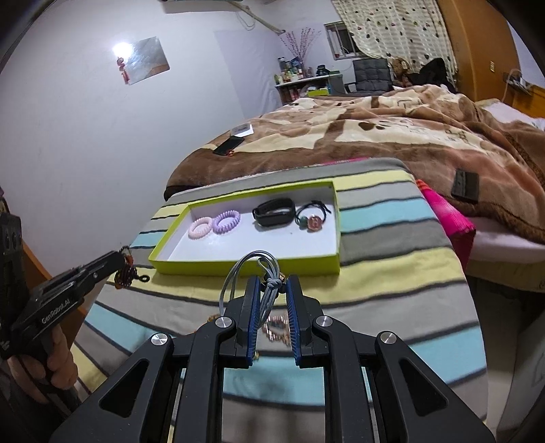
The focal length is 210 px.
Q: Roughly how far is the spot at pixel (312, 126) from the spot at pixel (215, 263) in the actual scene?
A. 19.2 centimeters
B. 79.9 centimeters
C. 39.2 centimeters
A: B
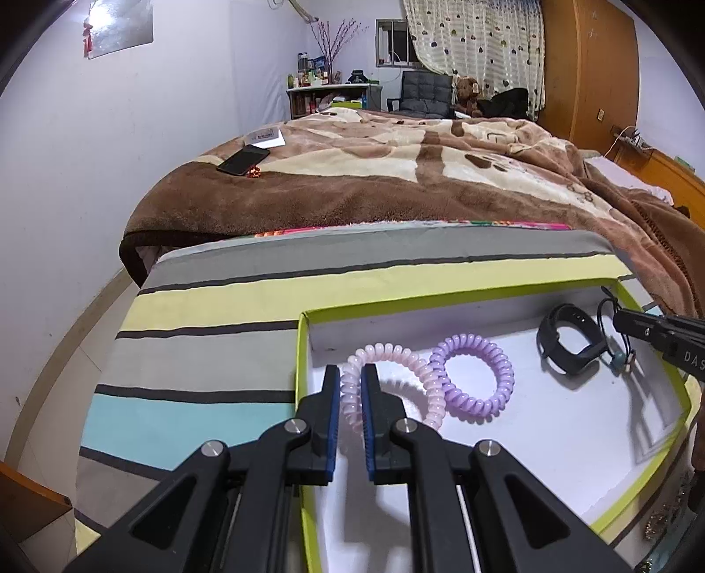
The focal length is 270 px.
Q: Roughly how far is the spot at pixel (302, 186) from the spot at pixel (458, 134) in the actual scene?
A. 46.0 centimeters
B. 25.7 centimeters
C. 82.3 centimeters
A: C
